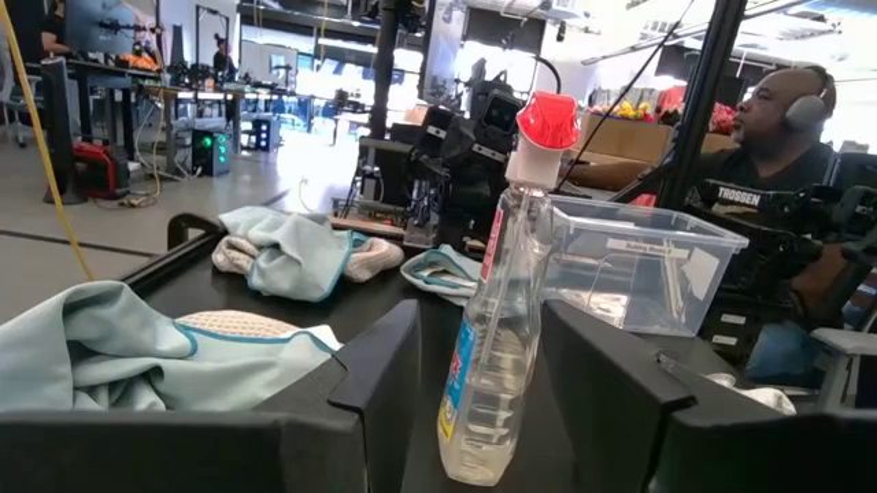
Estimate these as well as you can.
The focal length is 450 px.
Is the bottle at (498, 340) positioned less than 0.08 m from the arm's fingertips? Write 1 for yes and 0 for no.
0
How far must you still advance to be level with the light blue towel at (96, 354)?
0.170 m
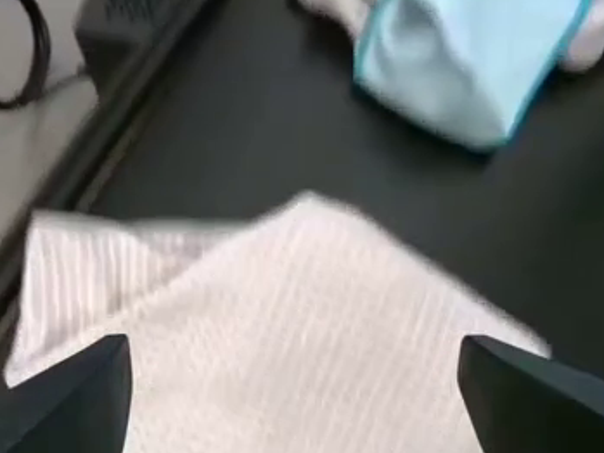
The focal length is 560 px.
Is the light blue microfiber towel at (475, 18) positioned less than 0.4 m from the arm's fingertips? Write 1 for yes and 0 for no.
1
